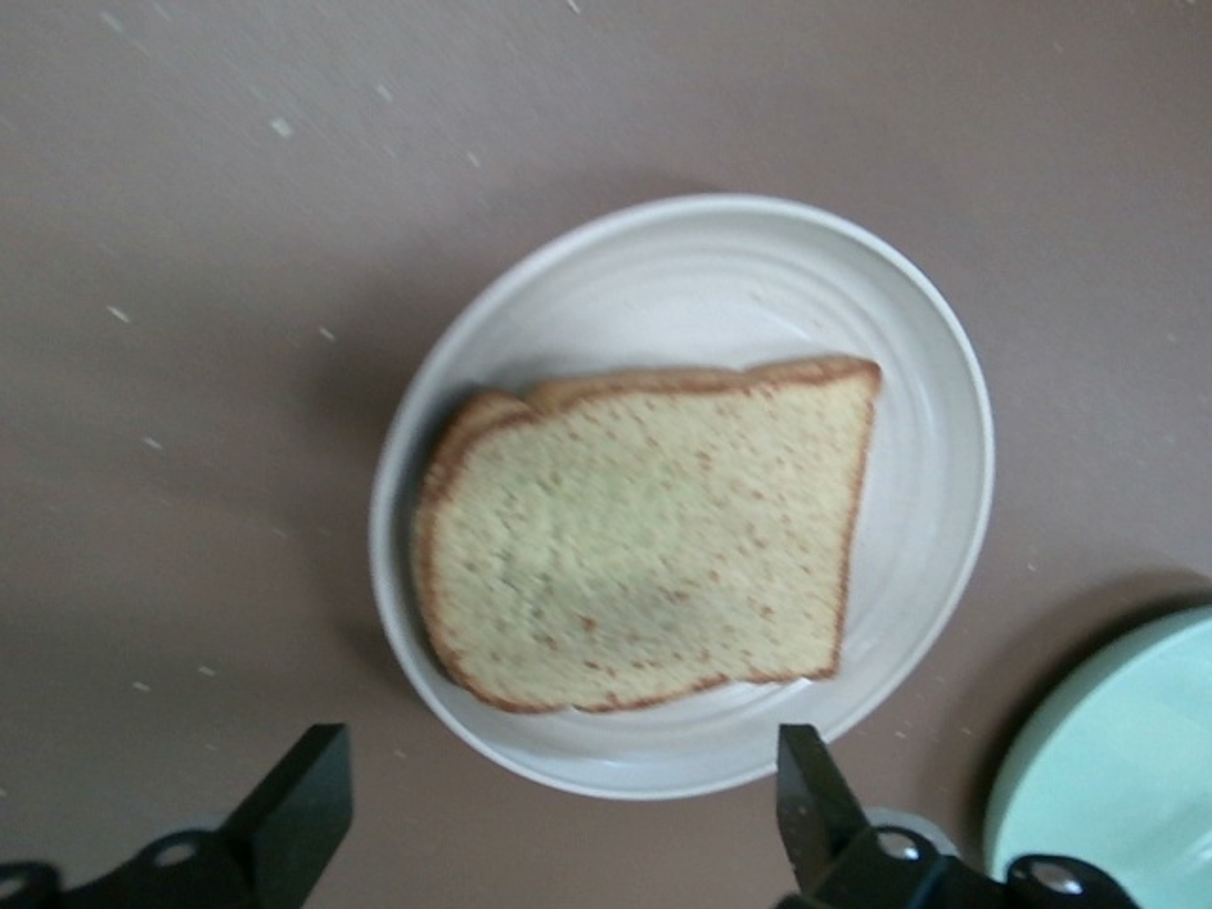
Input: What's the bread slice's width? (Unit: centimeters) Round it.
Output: roughly 14 centimeters
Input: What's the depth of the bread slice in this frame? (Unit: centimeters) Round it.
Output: roughly 22 centimeters
